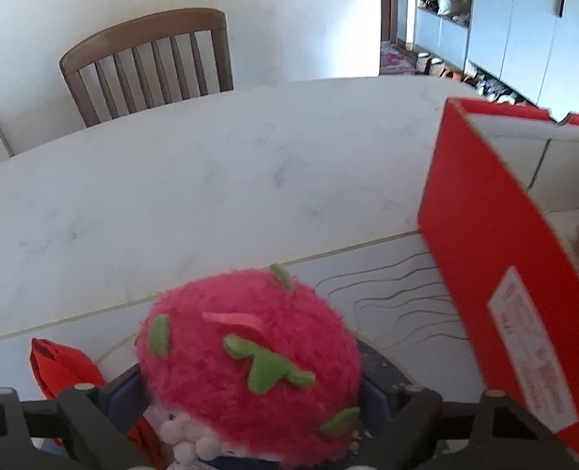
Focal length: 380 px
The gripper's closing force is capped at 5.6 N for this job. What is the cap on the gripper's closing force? 5.6 N
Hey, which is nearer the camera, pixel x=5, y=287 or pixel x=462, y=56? Pretty sure it's pixel x=5, y=287.
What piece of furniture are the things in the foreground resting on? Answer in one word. Table
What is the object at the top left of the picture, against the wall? A wooden chair
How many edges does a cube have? 12 edges
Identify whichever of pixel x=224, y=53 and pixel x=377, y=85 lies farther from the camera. I think pixel x=224, y=53.
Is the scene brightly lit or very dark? Brightly lit
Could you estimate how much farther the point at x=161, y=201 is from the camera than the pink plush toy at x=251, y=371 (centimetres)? Roughly 20.2 centimeters farther from the camera.
